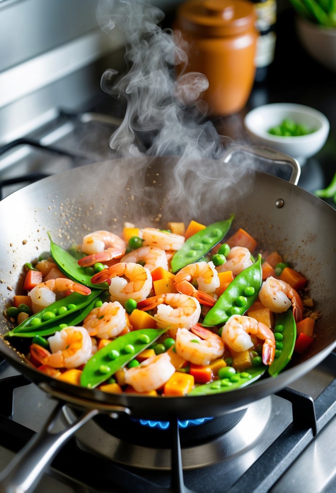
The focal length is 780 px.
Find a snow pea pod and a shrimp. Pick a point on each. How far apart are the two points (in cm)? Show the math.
Snow pea pod: at (54, 313), depth ≈ 70.5 cm
Shrimp: at (173, 310), depth ≈ 67.4 cm
Difference in the image plane ≈ 10.8 cm
Depth difference = 70.5 - 67.4 = 3.1 cm
Straight-line distance = sqrt(difference in the image plane^2 + depth difference^2) = sqrt(10.8^2 + 3.1^2) = 11.2 cm
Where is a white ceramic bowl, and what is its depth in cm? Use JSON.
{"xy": [288, 144], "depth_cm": 91.6}
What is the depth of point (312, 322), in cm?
70.0
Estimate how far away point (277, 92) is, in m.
1.140
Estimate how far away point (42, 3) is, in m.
0.889
